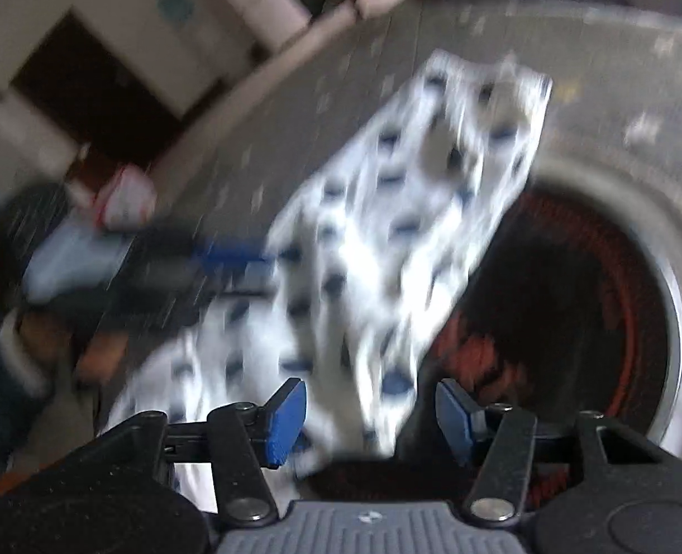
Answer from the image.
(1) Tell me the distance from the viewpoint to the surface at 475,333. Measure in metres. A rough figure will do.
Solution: 0.21 metres.
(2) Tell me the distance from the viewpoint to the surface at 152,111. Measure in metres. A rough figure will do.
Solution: 3.83 metres.
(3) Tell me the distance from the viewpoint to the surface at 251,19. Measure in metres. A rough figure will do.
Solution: 3.41 metres.
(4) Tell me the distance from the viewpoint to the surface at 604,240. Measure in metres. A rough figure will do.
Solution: 0.19 metres.
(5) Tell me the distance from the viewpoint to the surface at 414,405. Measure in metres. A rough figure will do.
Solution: 0.21 metres.
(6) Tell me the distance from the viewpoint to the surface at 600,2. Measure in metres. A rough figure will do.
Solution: 1.34 metres.
